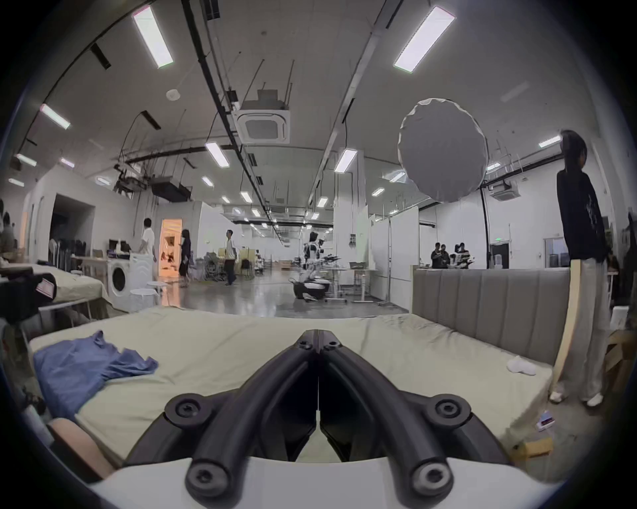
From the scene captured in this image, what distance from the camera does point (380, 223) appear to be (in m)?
4.23

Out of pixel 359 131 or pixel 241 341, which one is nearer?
pixel 241 341

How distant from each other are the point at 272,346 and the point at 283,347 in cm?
5.0

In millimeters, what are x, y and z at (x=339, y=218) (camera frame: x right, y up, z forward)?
(755, 1313, 6758)

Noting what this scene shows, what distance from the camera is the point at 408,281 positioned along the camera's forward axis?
2.99m

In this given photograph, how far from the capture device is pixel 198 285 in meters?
5.36

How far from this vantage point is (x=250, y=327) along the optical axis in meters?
0.97

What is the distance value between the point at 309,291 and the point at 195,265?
485.4 centimetres

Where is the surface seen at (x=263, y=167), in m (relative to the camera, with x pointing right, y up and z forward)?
(-2.554, 4.090, 7.958)

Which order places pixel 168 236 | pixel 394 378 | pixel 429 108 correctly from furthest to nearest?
pixel 168 236
pixel 429 108
pixel 394 378

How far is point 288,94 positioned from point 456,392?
608.9cm

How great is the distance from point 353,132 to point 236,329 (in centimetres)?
677.7

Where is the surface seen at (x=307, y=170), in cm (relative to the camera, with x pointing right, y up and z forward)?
(-53.2, 392.7, 824.7)

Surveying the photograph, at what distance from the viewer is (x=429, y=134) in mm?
1104

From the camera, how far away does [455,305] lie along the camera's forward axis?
0.87 meters

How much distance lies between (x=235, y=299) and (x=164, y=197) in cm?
572.3

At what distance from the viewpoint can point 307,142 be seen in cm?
637.2

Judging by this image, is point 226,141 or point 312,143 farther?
point 312,143

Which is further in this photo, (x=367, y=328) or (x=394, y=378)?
(x=367, y=328)

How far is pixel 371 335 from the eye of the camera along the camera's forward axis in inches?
36.10

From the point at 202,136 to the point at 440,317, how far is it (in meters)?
7.92

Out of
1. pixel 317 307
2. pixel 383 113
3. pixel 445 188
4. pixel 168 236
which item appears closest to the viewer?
pixel 445 188

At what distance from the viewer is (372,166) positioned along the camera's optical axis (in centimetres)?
759.4
